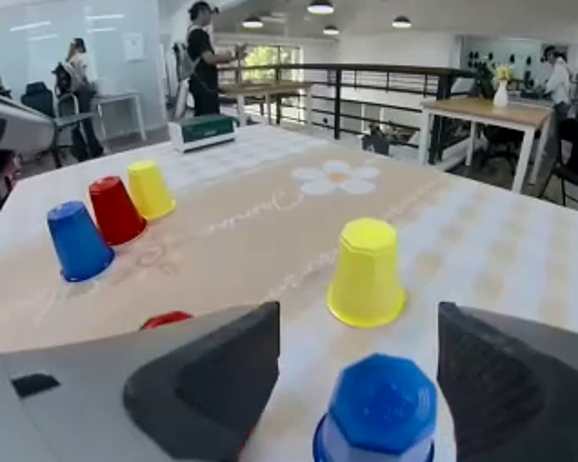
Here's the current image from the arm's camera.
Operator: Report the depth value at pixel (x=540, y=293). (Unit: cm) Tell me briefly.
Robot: Roughly 21.4 cm.
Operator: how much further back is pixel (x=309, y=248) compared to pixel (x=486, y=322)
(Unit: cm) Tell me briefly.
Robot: About 27.3 cm further away.
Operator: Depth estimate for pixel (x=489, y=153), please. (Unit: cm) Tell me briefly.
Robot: Close to 234.8 cm.
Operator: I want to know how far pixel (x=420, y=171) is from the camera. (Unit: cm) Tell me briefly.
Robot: 51.1 cm, roughly.
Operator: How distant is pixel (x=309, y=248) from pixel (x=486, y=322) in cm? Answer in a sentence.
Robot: They're about 27.4 cm apart.
